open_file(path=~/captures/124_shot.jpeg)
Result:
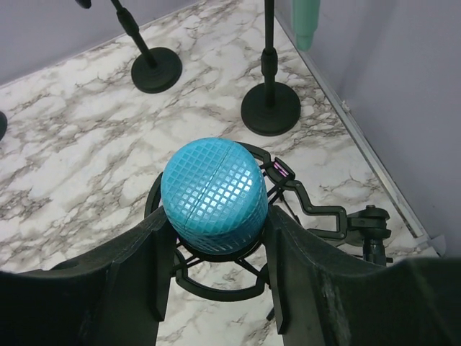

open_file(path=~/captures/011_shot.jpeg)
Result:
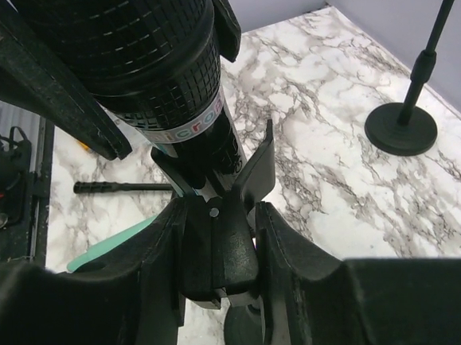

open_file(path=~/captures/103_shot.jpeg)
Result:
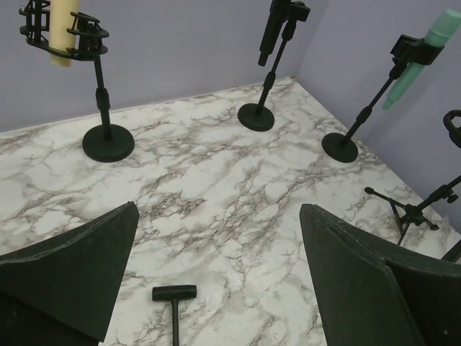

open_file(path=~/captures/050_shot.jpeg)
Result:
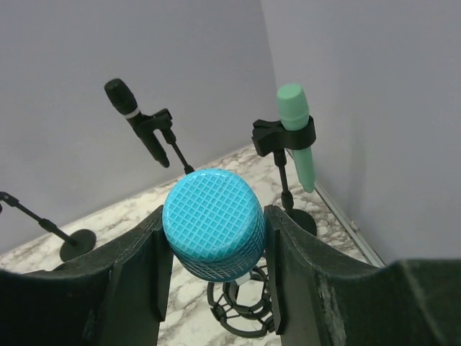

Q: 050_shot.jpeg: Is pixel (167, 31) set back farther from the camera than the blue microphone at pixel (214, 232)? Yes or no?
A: Yes.
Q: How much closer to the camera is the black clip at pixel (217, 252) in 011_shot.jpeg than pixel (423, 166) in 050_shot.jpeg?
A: 10.7 inches.
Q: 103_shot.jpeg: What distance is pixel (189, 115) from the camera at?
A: 30.3 inches.
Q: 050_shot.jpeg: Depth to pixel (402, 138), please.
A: 15.7 inches.
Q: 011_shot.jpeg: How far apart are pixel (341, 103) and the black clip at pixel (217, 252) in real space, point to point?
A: 20.9 inches.
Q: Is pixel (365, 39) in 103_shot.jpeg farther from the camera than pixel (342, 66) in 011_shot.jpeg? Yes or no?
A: Yes.
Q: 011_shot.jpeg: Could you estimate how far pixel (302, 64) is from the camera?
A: 25.6 inches.
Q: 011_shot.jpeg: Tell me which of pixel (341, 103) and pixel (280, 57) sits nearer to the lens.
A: Pixel (341, 103).
